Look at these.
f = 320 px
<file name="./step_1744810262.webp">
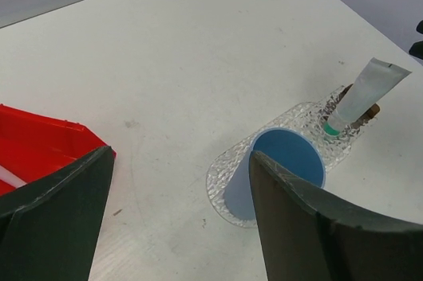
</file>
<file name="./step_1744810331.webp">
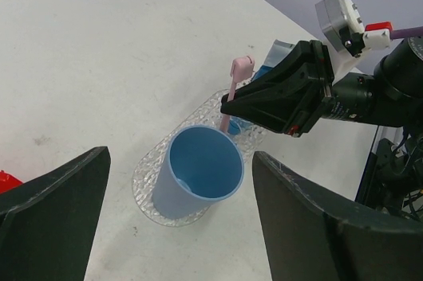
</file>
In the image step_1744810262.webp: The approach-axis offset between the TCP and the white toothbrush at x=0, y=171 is 4.0 in.
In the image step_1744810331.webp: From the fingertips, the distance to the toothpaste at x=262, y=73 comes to 11.0 in.
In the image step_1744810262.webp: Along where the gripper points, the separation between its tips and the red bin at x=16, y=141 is 5.8 in.
